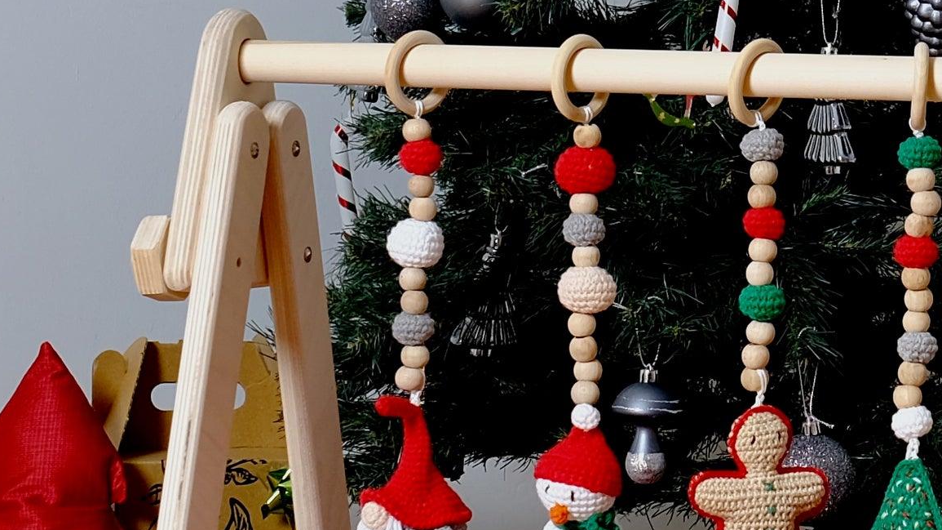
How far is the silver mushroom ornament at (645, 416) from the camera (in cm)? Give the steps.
Edge pixels: (656, 369), (628, 479)
Real size ≈ 8.1 cm
Apparent size = √((656 - 628)² + (479 - 369)²) = 114 px
Focal length ≈ 1920 px
Depth = focal length × real size / apparent size = 1920 × 8.1 / 114 = 136.4 cm
